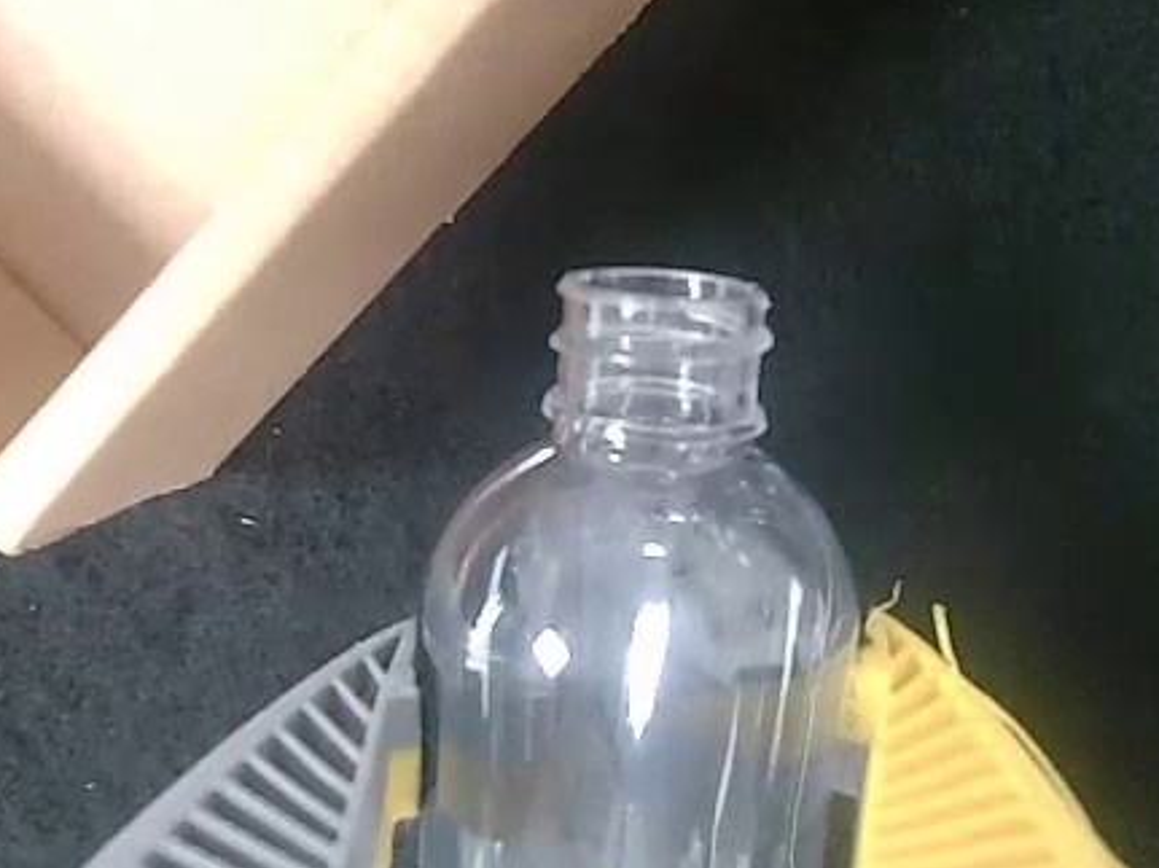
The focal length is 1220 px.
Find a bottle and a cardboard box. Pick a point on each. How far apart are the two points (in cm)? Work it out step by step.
Bottle: pixel (638, 611), depth: about 11.2 cm
Cardboard box: pixel (100, 167), depth: about 17.4 cm
Gap in the image plane: about 9.3 cm
Depth gap = 17.4 - 11.2 = 6.2 cm
Distance = sqrt(gap in the image plane^2 + depth gap^2) = sqrt(9.3^2 + 6.2^2) = 11.2 cm
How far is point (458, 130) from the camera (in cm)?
13.9
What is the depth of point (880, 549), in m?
0.17
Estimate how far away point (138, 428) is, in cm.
13.0
